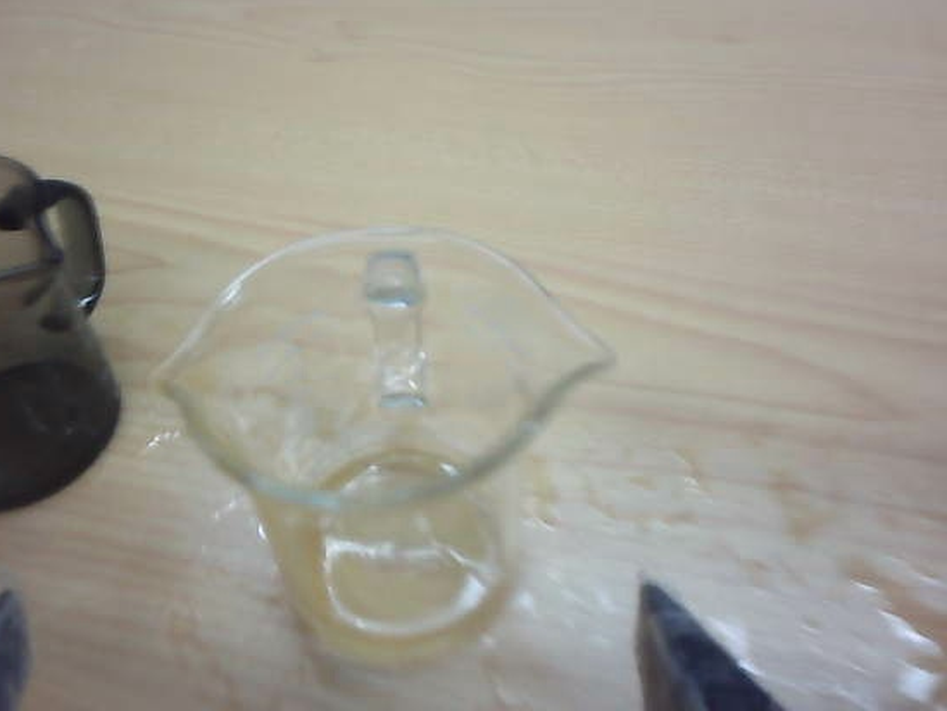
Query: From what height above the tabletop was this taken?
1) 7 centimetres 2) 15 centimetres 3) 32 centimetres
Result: 2
